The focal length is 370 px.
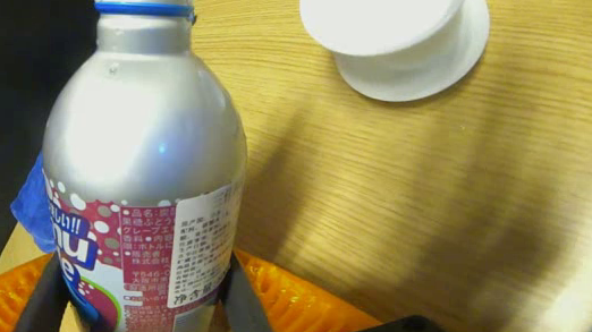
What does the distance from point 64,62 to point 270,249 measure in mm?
409

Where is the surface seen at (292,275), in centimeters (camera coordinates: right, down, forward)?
(0.2, 4.6, 13.2)

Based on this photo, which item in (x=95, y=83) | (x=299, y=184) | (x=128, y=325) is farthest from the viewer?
(x=299, y=184)

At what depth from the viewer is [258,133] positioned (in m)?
0.22

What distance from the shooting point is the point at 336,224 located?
16.8 cm

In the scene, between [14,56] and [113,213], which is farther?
[14,56]

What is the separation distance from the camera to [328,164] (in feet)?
0.61

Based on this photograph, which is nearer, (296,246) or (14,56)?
(296,246)

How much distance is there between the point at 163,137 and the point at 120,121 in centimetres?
1.1

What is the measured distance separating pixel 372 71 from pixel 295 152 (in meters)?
0.06

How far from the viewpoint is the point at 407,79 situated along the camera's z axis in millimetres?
157

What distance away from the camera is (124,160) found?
75 mm

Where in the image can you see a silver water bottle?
(141, 167)

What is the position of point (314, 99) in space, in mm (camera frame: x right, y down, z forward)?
(12, -42, 206)

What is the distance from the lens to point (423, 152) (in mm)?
160

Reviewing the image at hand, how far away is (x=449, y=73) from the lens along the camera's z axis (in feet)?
0.48

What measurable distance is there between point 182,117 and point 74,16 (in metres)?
0.44

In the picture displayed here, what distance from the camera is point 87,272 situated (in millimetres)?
91
